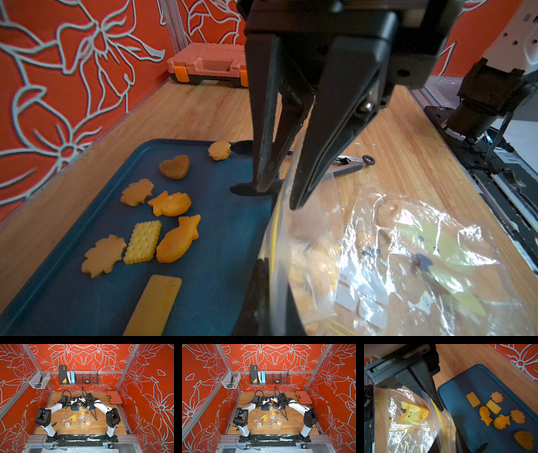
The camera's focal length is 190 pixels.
TCP vertical move in camera frame for the tray at pixel (87, 290) = down
TCP lateral offset to the tray at pixel (87, 290) (centimeters) = 21 left
the tray at pixel (87, 290) along-axis offset from the jaw tips (centimeters) = 6
